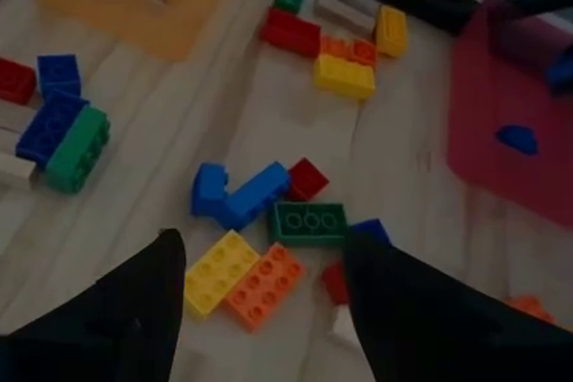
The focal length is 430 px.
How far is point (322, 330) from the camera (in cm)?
33.1
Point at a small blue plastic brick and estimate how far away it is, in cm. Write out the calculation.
Pixel: (58, 66)
Edge pixels: (39, 77), (78, 74)
Span in pixels = √((78 - 39)² + (77 - 74)²) = 39 px
Actual span ≈ 3.2 cm
Depth = focal length × actual span / span in pixels = 430 × 3.2 / 39 = 35.3 cm
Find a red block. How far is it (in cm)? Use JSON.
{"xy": [8, 80], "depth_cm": 34.1}
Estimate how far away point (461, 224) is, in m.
0.42
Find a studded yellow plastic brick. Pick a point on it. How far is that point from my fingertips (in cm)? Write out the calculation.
Where the fingertips would meet: pixel (269, 254), depth ≈ 11.0 cm
Studded yellow plastic brick: pixel (220, 268), depth ≈ 31.3 cm
Ahead = object depth - fingertip depth = 31.3 - 11.0 = 20.3 cm
Right of the fingertips ≈ -1.7 cm
Down from the fingertips ≈ 4.6 cm
Distance = √(ahead² + right² + down²) = √(20.3² + (-1.7)² + 4.6²) = 20.9 cm
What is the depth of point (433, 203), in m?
0.42
